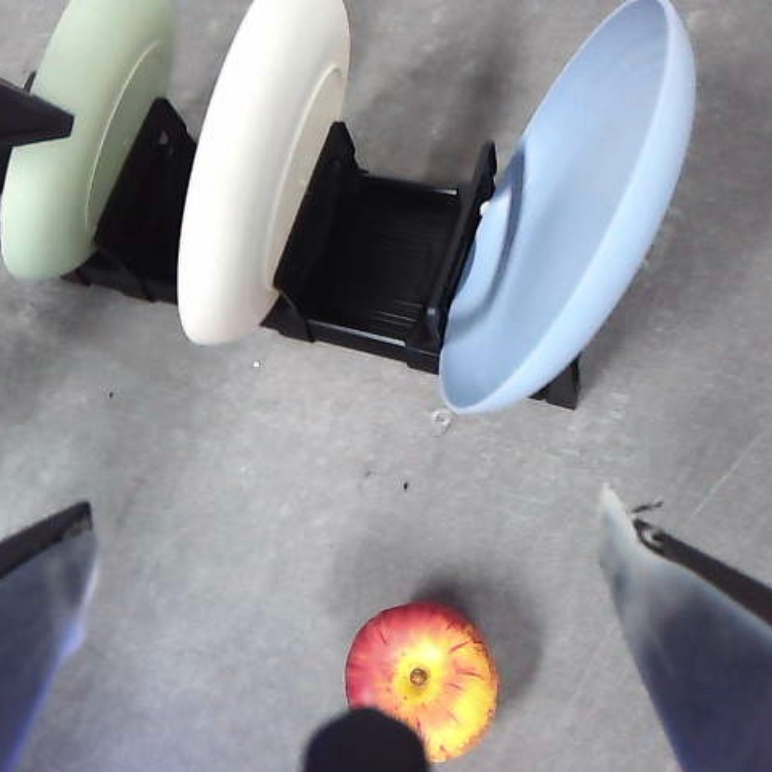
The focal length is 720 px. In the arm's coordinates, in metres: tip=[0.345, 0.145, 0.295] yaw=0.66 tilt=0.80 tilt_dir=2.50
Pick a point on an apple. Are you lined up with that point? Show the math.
Apple: pixel (422, 677)
Where the gripper would land if lowered straight down: (489, 628)
Error right in the picture ≈ -0.025 m
Error up in the picture ≈ -0.025 m
Picture right, in the arm's axes = (cos(yaw), sin(yaw)) = (cos(0.66), sin(0.66)) = (0.790, 0.613)
Picture up, in the arm's axes = (-sin(yaw), cos(yaw)) = (-0.613, 0.790)
Move = error right * picture right + error up * picture up = -0.025 * (0.790, 0.613) + (-0.025) * (-0.613, 0.790) = (-0.004, -0.035) m
Target = tip + move = (0.345, 0.145) + (-0.004, -0.035) = (0.341, 0.110) m
Length of the move = sqrt((-0.004)^2 + (-0.035)^2) = 0.035 m
Lined up (within 0.02 m)? 0.035 >= 0.02, so no
